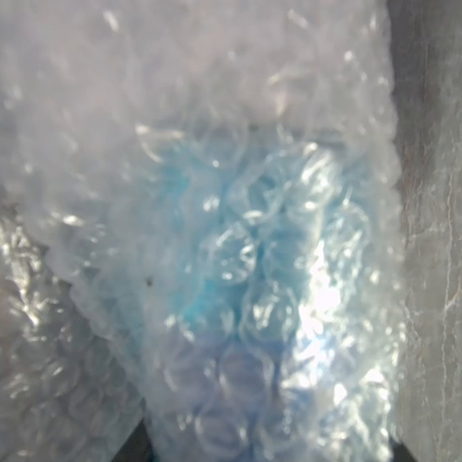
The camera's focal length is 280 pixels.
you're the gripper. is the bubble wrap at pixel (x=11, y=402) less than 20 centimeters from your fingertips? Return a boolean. true
